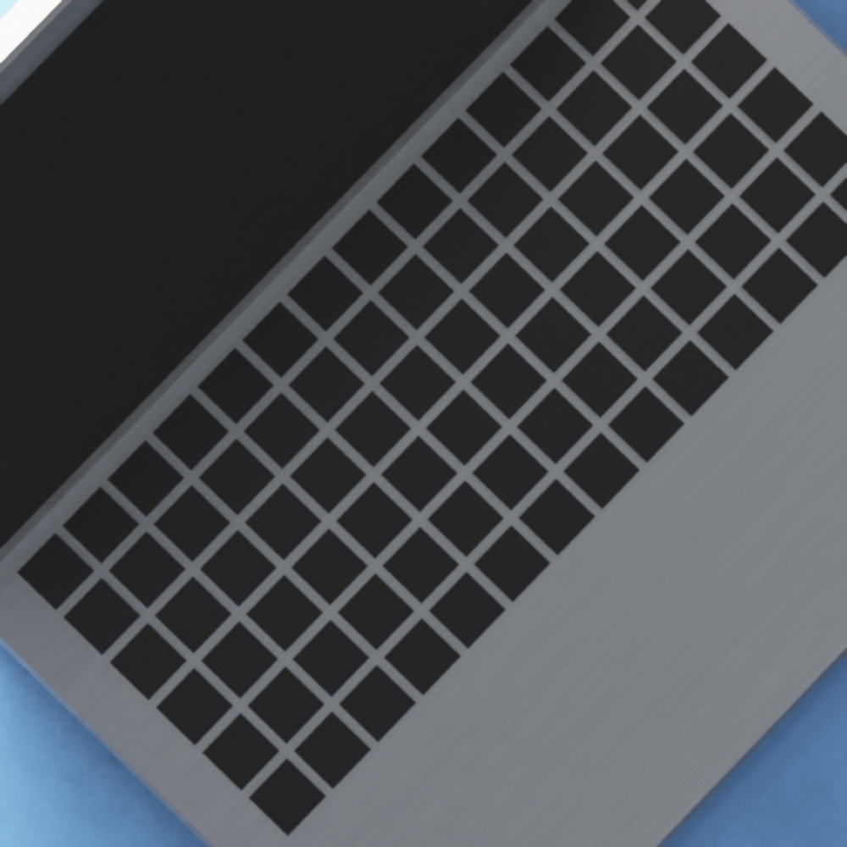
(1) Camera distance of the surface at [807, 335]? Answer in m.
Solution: The depth of the surface at [807, 335] is 0.503m.
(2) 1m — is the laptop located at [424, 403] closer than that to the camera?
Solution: yes
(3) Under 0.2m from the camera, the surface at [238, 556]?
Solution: no
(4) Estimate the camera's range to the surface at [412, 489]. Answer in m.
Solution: The z-distance from the camera to the surface at [412, 489] is 0.501m.
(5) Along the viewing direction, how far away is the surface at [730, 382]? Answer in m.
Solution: The surface at [730, 382] lies at roughly 0.503m from the camera.
